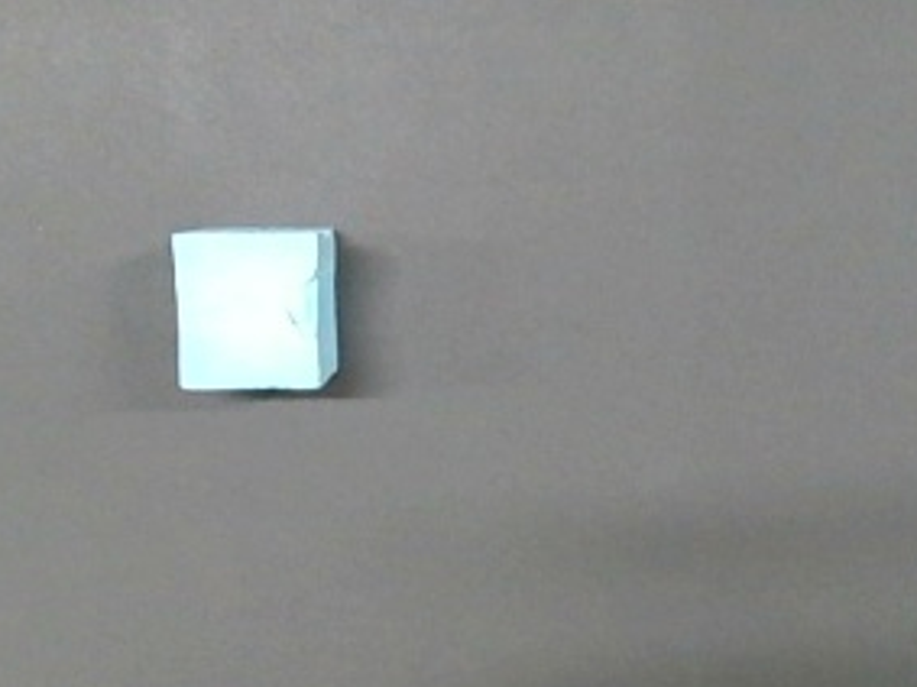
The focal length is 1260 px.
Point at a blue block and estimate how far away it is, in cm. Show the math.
Location: (251, 286)
Opposite edges: (179, 311), (335, 311)
Apparent size = 335 - 179 = 156 px
Real size ≈ 6.2 cm
Distance = focal length × real size / apparent size = 1260 × 6.2 / 156 = 50.1 cm
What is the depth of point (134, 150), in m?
0.540
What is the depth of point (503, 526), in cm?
57.9
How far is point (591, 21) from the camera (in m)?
0.526
